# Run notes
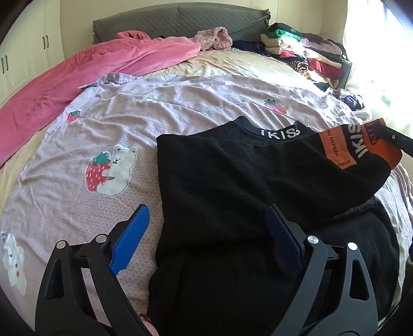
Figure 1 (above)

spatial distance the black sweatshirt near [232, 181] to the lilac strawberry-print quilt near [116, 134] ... 21.8 cm
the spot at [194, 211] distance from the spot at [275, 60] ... 141.3 cm
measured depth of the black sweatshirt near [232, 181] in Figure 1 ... 17.4 cm
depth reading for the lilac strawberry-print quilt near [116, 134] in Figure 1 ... 25.1 cm
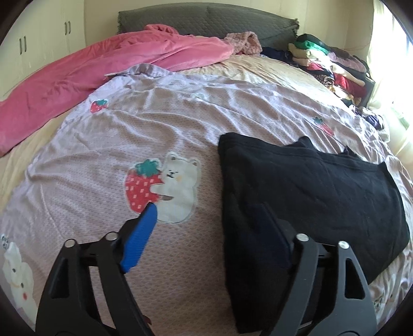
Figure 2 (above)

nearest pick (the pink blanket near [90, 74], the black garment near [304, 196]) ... the black garment
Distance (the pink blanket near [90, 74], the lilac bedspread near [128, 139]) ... 44.7 cm
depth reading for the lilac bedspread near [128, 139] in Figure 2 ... 22.3 cm
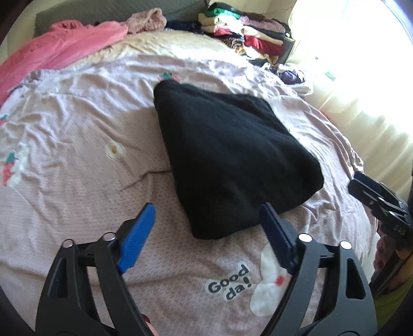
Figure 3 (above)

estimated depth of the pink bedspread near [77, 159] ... 16.6 cm
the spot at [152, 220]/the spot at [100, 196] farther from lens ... the spot at [100, 196]
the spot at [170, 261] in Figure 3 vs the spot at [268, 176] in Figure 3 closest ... the spot at [170, 261] in Figure 3
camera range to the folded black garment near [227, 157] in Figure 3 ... 14.8 cm
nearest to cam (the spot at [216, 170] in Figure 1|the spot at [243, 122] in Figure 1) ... the spot at [216, 170] in Figure 1
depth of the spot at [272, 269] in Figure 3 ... 14.1 cm
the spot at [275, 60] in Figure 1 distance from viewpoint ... 103.7 cm
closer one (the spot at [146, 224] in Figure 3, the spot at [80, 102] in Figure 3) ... the spot at [146, 224] in Figure 3
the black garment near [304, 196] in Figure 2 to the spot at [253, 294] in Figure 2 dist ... 11.2 cm
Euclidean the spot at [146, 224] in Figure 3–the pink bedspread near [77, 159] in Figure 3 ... 16.2 cm
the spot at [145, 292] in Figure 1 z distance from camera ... 10.4 cm
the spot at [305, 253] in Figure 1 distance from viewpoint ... 6.1 cm
